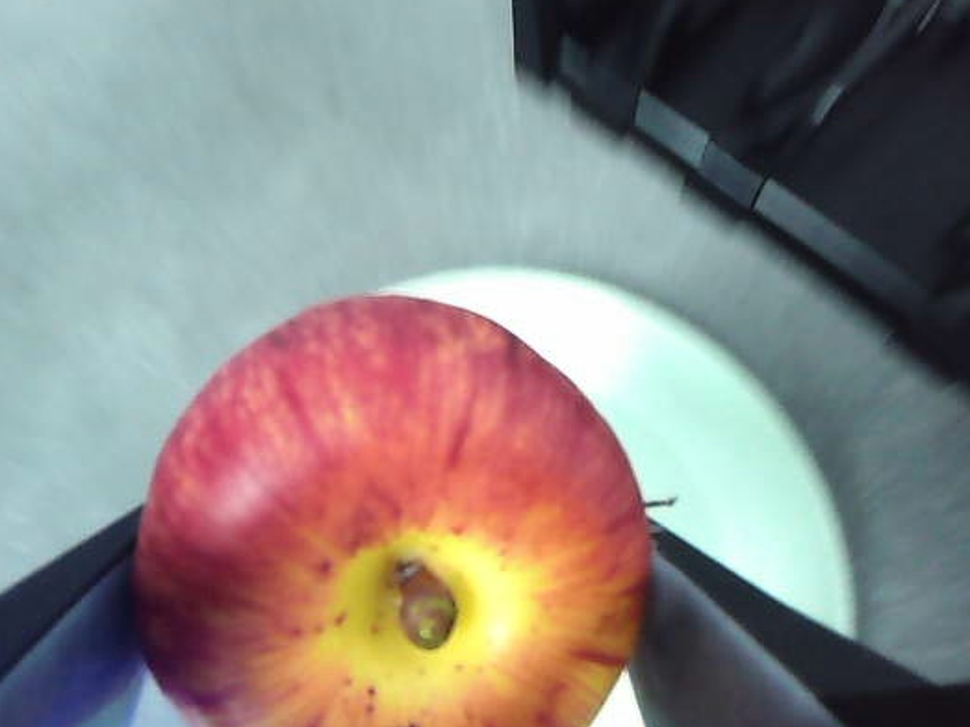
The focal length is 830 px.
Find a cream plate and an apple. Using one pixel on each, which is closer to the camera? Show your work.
Cream plate: at (709, 442), depth ≈ 26.7 cm
Apple: at (397, 538), depth ≈ 10.2 cm
Comparison: 10.2 < 26.7
Closer to the camera: apple
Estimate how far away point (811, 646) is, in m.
0.095
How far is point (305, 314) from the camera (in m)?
0.116
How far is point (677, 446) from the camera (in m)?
0.271
